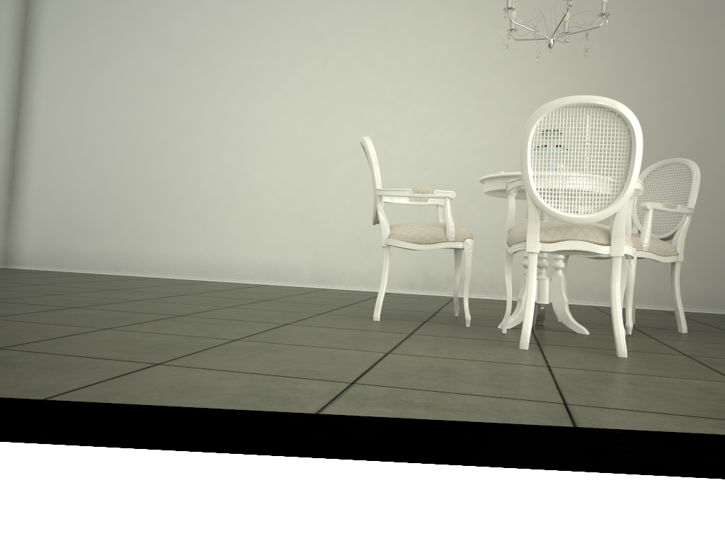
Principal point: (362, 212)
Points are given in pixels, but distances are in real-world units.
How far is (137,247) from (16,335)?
439cm

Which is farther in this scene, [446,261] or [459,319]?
[446,261]

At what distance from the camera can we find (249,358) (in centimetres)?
211

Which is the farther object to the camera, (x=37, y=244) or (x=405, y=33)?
(x=37, y=244)

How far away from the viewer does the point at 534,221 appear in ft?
8.79

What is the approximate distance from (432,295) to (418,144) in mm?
1447

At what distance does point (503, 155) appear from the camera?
5851mm

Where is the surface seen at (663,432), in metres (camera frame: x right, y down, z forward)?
(0.87, 0.64, 1.81)

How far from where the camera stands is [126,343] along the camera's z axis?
2275 millimetres

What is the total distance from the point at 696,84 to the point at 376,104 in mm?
2887

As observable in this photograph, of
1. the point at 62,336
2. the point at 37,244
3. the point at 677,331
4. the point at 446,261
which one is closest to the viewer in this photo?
the point at 62,336

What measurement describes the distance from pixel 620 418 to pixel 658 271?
4.41m

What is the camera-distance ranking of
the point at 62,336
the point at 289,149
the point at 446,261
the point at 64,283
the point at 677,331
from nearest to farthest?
the point at 62,336, the point at 677,331, the point at 64,283, the point at 446,261, the point at 289,149

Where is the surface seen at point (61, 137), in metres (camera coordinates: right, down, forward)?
(-3.32, -0.83, 6.90)

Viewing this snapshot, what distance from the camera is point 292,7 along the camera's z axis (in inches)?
253

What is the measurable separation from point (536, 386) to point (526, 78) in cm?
447

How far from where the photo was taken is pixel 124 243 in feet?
21.8

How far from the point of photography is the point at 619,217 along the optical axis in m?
2.60

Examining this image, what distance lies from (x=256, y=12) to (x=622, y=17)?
11.7 ft

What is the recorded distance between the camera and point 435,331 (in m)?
3.09

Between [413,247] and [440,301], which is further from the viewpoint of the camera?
[440,301]

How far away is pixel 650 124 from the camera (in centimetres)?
559

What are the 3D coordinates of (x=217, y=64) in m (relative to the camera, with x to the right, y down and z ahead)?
(-1.53, -1.55, 6.55)
